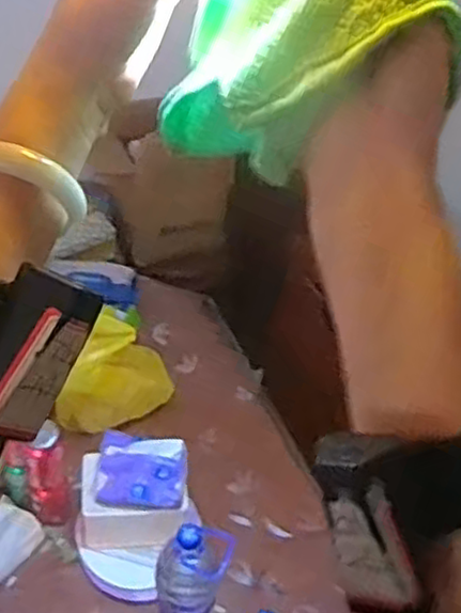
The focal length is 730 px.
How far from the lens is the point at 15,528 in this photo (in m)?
1.173

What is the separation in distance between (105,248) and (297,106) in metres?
1.759

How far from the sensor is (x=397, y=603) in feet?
0.924

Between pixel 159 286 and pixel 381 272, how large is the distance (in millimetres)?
1404

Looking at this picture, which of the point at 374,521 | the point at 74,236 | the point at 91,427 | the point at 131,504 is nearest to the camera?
the point at 374,521

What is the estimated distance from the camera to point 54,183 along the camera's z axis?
1.056 ft

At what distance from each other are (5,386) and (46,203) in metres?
0.090

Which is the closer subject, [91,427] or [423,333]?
[423,333]

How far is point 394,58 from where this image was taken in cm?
30.3

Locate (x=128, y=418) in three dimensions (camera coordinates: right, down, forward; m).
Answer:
(-0.195, 0.210, 1.393)

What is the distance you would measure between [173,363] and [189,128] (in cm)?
118.4

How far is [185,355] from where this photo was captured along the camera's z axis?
1546 millimetres

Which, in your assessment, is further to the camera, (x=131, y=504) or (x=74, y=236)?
(x=74, y=236)

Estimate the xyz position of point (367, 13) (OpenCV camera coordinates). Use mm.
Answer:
(55, -119, 294)

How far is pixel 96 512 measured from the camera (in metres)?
1.173

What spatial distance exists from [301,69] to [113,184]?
174.0 centimetres

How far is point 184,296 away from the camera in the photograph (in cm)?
168.2

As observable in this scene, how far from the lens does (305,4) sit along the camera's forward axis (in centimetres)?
29.7

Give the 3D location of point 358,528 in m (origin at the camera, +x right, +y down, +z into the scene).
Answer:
(0.045, 0.079, 0.273)

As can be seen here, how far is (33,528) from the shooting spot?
4.043ft

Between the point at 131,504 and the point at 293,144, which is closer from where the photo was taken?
the point at 293,144

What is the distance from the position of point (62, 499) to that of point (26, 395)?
1002 millimetres

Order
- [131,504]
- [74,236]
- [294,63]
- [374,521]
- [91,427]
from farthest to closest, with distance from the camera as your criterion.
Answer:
[74,236] > [91,427] > [131,504] > [294,63] > [374,521]
